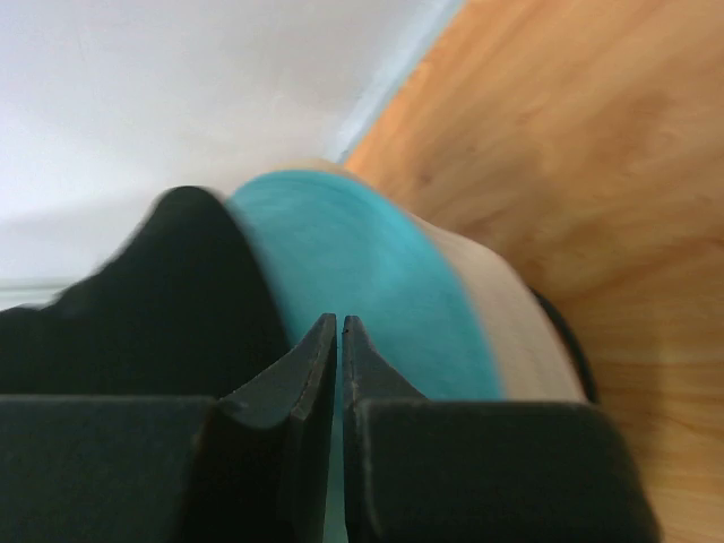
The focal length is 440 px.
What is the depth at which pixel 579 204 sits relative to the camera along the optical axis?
21.3 centimetres

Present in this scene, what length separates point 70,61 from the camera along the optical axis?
1.095ft

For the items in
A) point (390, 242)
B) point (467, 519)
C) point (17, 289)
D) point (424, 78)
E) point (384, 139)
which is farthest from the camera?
point (17, 289)

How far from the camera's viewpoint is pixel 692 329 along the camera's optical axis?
6.60 inches

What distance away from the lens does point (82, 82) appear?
35.5cm

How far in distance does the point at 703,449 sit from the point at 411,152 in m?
0.27

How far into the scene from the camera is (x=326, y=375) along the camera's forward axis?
100mm

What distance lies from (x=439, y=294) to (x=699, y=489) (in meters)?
0.13

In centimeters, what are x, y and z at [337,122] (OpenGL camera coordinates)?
(-2.2, 15.4, -46.4)

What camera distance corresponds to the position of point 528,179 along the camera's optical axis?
9.53 inches

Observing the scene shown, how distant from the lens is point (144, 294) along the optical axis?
0.562ft

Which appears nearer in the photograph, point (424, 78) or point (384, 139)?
point (424, 78)

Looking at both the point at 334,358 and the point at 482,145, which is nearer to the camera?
the point at 334,358

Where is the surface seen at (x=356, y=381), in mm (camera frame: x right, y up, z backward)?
(0, -23, -89)

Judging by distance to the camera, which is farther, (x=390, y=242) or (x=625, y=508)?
(x=390, y=242)

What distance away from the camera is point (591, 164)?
0.21 m

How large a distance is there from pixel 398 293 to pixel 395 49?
11.23 inches

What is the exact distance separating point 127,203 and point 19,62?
0.855 feet

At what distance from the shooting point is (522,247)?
0.814 feet

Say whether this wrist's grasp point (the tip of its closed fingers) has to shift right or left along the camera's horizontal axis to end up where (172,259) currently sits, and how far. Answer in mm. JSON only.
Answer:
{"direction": "left", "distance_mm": 70}

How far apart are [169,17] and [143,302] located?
240 millimetres

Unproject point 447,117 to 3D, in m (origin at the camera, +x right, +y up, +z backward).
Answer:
(0.062, 0.107, -0.309)

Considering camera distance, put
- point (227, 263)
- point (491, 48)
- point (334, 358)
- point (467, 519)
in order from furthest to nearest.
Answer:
point (491, 48), point (227, 263), point (334, 358), point (467, 519)

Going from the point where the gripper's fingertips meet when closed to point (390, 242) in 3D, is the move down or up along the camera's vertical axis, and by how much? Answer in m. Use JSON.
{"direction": "up", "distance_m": 0.029}

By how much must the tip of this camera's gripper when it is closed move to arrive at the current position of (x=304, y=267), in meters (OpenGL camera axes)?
(-0.016, 0.020, -0.033)

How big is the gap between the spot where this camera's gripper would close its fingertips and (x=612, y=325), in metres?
0.13

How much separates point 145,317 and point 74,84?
0.30m
